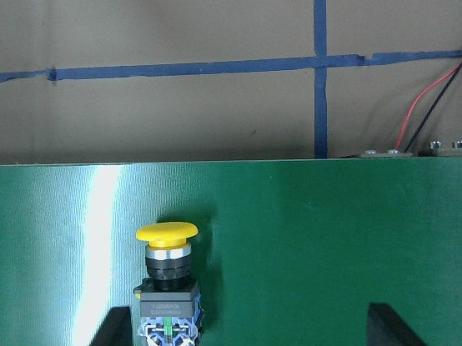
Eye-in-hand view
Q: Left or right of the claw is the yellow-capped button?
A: Left
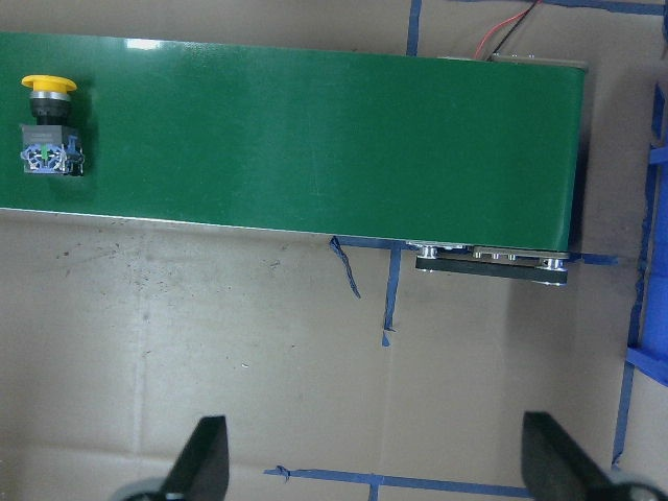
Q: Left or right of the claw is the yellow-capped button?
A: Left
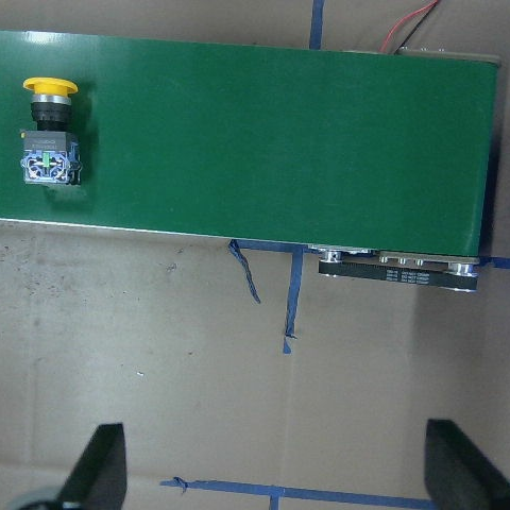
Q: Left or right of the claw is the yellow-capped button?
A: Left
